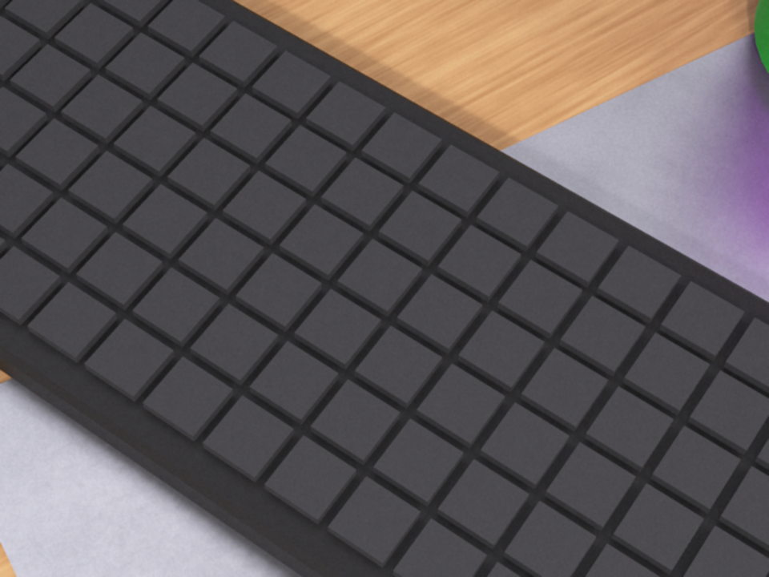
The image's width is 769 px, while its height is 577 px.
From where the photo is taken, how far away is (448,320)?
1.283ft

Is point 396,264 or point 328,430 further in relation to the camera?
point 396,264

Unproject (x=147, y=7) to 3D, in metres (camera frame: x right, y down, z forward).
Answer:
(-0.069, -0.082, 0.442)

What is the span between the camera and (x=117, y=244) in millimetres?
401

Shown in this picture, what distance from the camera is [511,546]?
0.360 metres

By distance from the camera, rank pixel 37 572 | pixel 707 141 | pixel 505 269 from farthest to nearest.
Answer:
pixel 707 141, pixel 505 269, pixel 37 572

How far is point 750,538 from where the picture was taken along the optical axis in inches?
14.35

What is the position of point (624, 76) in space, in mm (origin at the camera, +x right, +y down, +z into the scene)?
(72, -64, 455)

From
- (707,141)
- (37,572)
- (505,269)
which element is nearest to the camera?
(37,572)

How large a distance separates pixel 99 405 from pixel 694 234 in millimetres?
172

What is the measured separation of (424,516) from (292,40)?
0.499ft

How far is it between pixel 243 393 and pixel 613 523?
9.8 centimetres

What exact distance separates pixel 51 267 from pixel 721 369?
0.177m

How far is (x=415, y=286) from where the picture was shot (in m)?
0.400

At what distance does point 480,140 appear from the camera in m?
0.425

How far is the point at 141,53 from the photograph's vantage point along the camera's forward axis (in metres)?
0.433

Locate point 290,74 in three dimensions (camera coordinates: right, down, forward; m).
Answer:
(-0.027, -0.061, 0.431)

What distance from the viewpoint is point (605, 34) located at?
1.520ft

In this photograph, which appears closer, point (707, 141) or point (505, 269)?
point (505, 269)

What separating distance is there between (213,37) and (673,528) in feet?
0.635

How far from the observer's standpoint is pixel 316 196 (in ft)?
1.356

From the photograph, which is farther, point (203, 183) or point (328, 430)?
point (203, 183)

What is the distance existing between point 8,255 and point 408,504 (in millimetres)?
126
